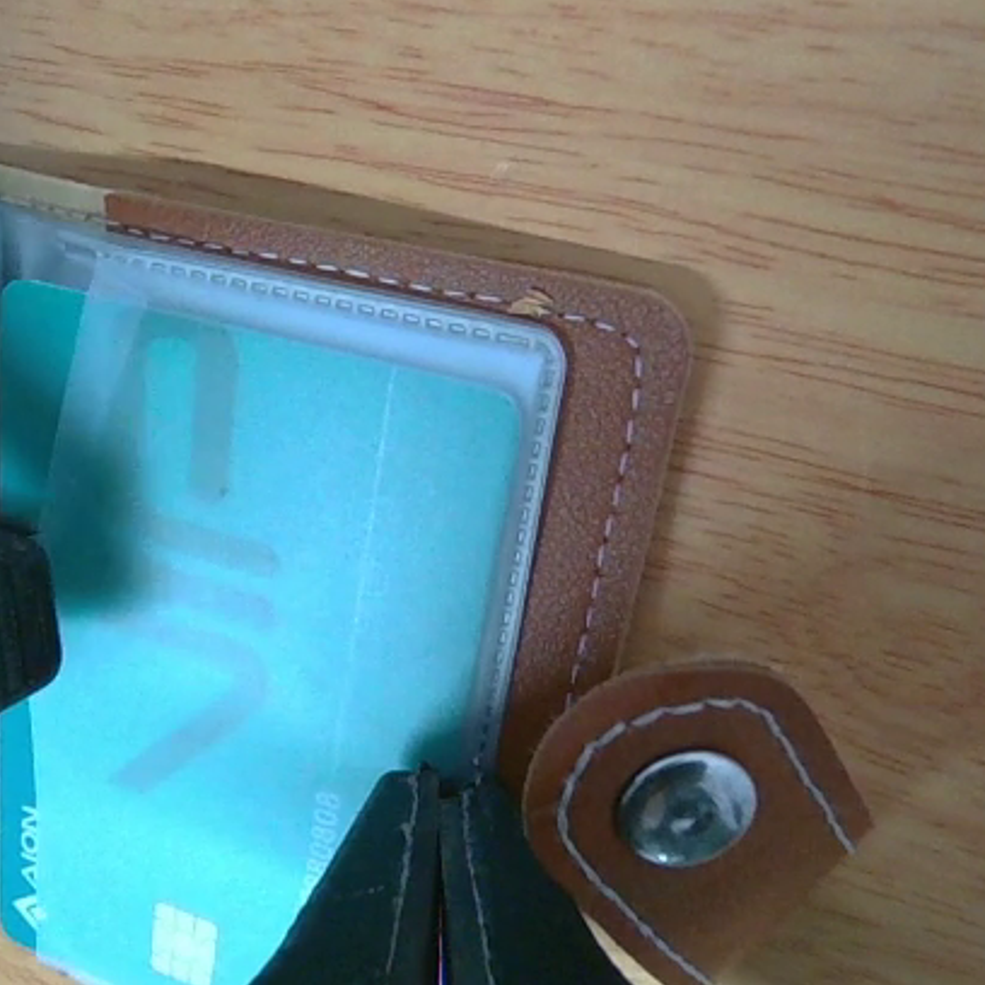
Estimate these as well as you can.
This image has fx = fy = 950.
Should the end effector go left or right so it's aligned with the teal card located at (274, 515)? Left.
Quick check: fingertips to the teal card located at (274, 515), along the approach axis, how far? 0.010 m.
